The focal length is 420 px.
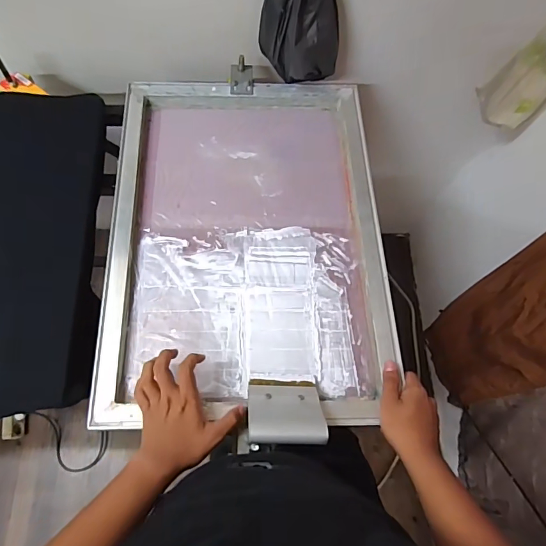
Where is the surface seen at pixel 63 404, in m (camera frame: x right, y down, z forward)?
(-0.326, 0.204, 0.623)

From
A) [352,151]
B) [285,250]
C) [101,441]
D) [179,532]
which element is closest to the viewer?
[179,532]

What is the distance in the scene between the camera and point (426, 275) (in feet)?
5.18

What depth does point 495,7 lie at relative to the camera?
988 millimetres

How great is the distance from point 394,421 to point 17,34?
1.07 metres

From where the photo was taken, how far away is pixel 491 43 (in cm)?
103.5

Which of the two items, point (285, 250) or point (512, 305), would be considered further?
point (512, 305)

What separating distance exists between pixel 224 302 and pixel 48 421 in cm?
105.5

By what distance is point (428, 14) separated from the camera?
3.548 ft

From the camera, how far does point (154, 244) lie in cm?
71.6

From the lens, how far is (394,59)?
119.0 centimetres

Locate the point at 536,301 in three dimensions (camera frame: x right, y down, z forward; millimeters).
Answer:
(582, 65, 979)

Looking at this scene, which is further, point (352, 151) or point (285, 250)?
point (352, 151)

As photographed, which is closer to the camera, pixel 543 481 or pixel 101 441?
pixel 543 481

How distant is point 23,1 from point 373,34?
85.1 centimetres

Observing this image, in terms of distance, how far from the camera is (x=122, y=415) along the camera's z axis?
58.0 cm

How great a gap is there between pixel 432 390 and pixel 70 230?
129.2cm

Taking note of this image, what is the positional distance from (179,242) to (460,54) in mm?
877

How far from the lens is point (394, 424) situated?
579mm

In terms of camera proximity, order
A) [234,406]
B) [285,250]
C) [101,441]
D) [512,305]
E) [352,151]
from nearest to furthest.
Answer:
[234,406], [285,250], [352,151], [512,305], [101,441]

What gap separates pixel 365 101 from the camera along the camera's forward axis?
1.32 meters

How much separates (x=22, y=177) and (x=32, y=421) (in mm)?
1000

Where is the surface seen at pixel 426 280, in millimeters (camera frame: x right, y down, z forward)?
(558, 31, 1590)
